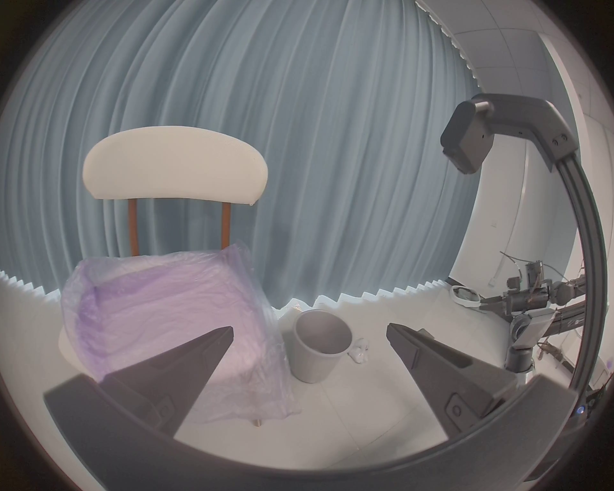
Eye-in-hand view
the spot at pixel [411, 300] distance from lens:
51.3 inches
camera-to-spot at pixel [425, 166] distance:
37.1 inches
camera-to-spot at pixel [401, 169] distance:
34.2 inches
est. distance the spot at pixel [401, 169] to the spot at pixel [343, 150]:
16.6 inches
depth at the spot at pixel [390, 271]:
47.0 inches
